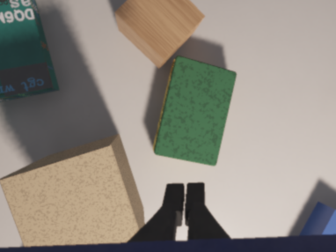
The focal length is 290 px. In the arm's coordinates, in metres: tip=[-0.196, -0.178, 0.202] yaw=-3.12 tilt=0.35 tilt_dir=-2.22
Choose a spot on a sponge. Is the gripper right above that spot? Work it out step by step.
Sponge: pixel (194, 111)
Going straight down, the gripper lands at: (162, 154)
Offset right in the image ≈ 0.026 m
Offset up in the image ≈ 0.039 m
Image right, in the arm's axes = (cos(yaw), sin(yaw)) = (cos(-3.12), sin(-3.12)) = (-1.000, -0.022)
Image up, in the arm's axes = (-sin(yaw), cos(yaw)) = (0.022, -1.000)
Move = offset right * image right + offset up * image up = 0.026 * (-1.000, -0.022) + 0.039 * (0.022, -1.000) = (-0.025, -0.040) m
Goal = tip + move = (-0.196, -0.178) + (-0.025, -0.040) = (-0.221, -0.218) m
Distance to move = sqrt((-0.025)^2 + (-0.040)^2) = 0.047 m
Lined up (within 0.02 m)? 0.047 >= 0.02, so no
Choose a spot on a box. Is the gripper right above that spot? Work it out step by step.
Box: pixel (76, 196)
Going straight down, the gripper lands at: (162, 154)
Offset right in the image ≈ -0.058 m
Offset up in the image ≈ -0.008 m
Image right, in the arm's axes = (cos(yaw), sin(yaw)) = (cos(-3.12), sin(-3.12)) = (-1.000, -0.022)
Image up, in the arm's axes = (-sin(yaw), cos(yaw)) = (0.022, -1.000)
Move = offset right * image right + offset up * image up = -0.058 * (-1.000, -0.022) + (-0.008) * (0.022, -1.000) = (0.058, 0.009) m
Goal = tip + move = (-0.196, -0.178) + (0.058, 0.009) = (-0.138, -0.169) m
Distance to move = sqrt(0.058^2 + 0.009^2) = 0.059 m
Lined up (within 0.02 m)? 0.059 >= 0.02, so no
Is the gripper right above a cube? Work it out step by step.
Cube: pixel (158, 18)
Going straight down, the gripper lands at: (162, 154)
Offset right in the image ≈ -0.004 m
Offset up in the image ≈ 0.110 m
Image right, in the arm's axes = (cos(yaw), sin(yaw)) = (cos(-3.12), sin(-3.12)) = (-1.000, -0.022)
Image up, in the arm's axes = (-sin(yaw), cos(yaw)) = (0.022, -1.000)
Move = offset right * image right + offset up * image up = -0.004 * (-1.000, -0.022) + 0.110 * (0.022, -1.000) = (0.006, -0.110) m
Goal = tip + move = (-0.196, -0.178) + (0.006, -0.110) = (-0.190, -0.288) m
Distance to move = sqrt(0.006^2 + (-0.110)^2) = 0.110 m
Lined up (within 0.02 m)? 0.110 >= 0.02, so no
